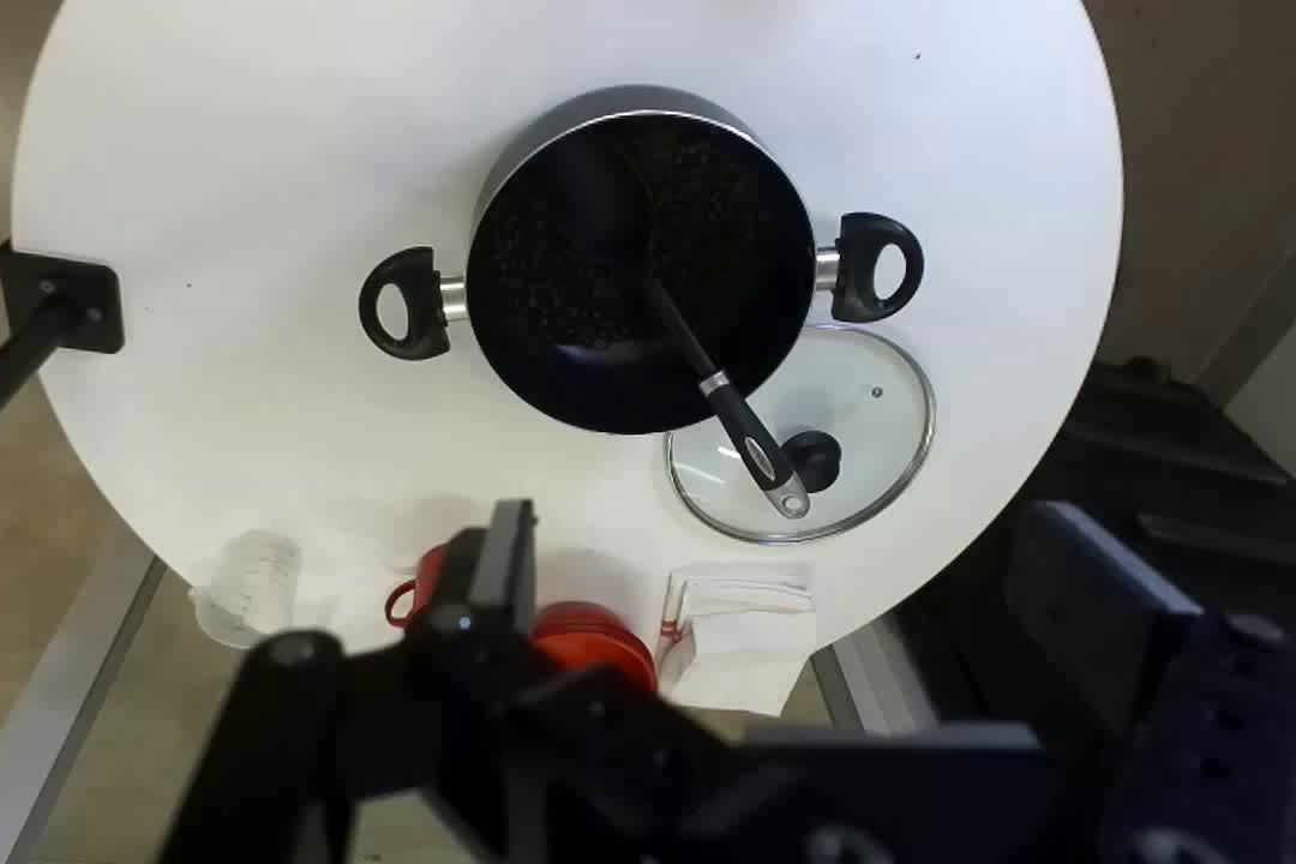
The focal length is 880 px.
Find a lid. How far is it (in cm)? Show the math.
Location: (841, 403)
Edges: (707, 524), (914, 363)
Size in pixels = sqrt((914 - 707)^2 + (524 - 363)^2) = 262 px
True size ≈ 24.2 cm
Depth = focal length * true size / size in pixels = 880 * 24.2 / 262 = 81.3 cm
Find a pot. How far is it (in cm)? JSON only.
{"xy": [581, 355], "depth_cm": 74.6}
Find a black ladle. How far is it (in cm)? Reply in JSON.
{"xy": [597, 184], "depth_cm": 65.1}
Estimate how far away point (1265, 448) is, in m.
1.542
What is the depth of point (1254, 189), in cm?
152.3
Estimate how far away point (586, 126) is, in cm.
55.7
